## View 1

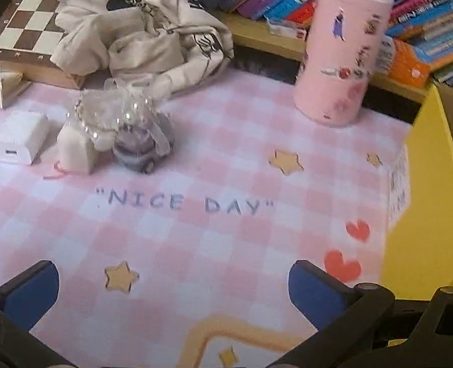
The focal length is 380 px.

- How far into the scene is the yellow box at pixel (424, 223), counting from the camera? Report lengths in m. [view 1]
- ~0.255 meters
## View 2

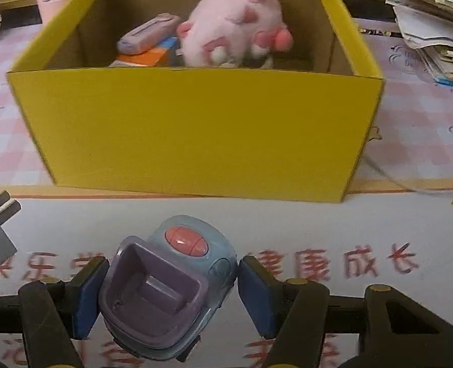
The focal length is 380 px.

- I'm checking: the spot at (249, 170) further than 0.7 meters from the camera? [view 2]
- no
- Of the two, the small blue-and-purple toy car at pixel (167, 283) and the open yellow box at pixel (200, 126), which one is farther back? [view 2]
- the open yellow box
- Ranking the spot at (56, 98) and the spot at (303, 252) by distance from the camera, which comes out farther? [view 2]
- the spot at (303, 252)
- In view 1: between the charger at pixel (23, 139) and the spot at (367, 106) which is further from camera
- the spot at (367, 106)
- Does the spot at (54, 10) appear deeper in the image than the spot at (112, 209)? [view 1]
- yes
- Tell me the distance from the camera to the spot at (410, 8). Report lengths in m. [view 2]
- ~0.430 meters
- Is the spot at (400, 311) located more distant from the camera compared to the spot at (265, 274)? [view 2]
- no
